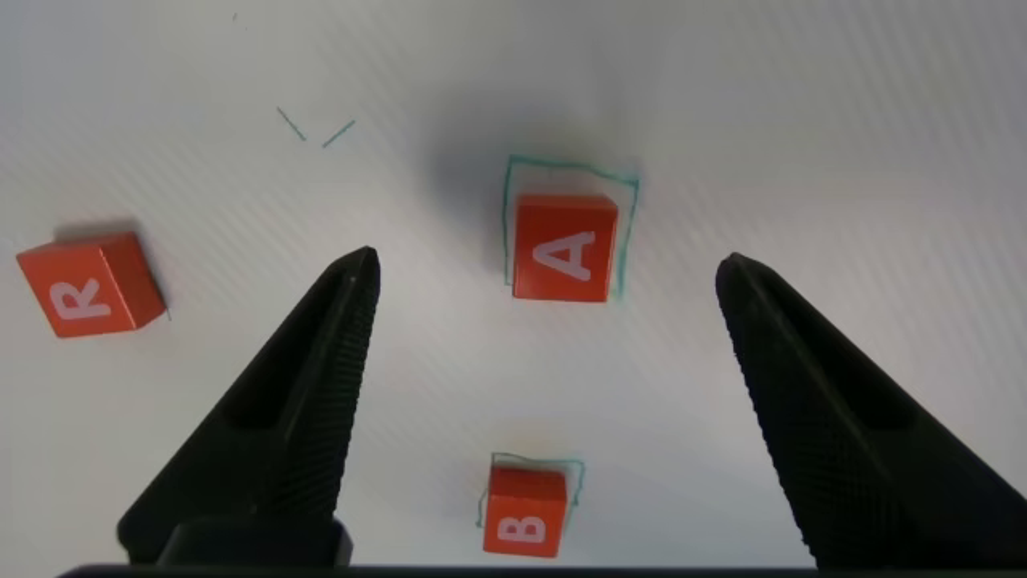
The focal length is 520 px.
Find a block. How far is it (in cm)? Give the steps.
Location: (564, 246)
Opposite edges: (562, 299), (567, 196)
Size in pixels = sqrt((567 - 562)**2 + (299 - 196)**2) = 103 px
Actual size ~ 3.1 cm
Depth = focal length * actual size / size in pixels = 520 * 3.1 / 103 = 15.7 cm
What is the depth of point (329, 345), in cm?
9.2
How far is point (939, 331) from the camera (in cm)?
17.4
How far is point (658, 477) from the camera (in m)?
0.202
